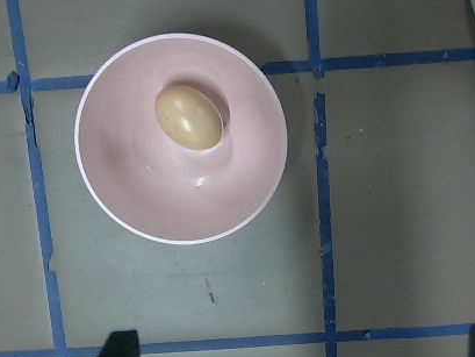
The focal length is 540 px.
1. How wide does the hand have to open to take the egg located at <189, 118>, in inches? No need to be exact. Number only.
2
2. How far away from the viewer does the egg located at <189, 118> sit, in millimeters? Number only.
402
